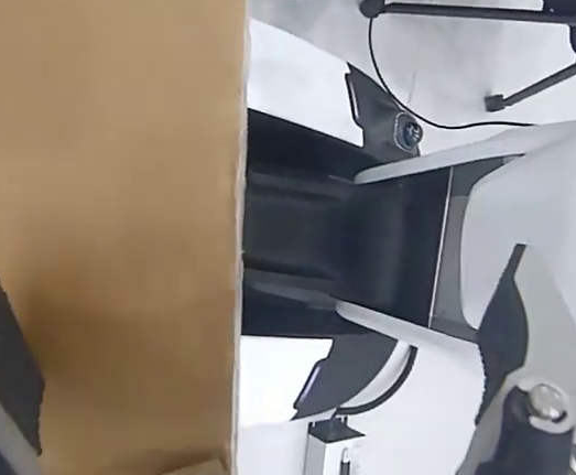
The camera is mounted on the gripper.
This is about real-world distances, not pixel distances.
- What's the as-the-crow-flies distance from the point at [430, 389] to the point at [428, 135]?
- 28.7 inches
- Let me know the depth of the point at [189, 355].
- 5.1 inches
- Give me the range from the camera to the point at [425, 308].
- 31.4 inches
- Check whether the distance from the camera to the point at [99, 192] exceeds 10 inches. Yes or no?
- No
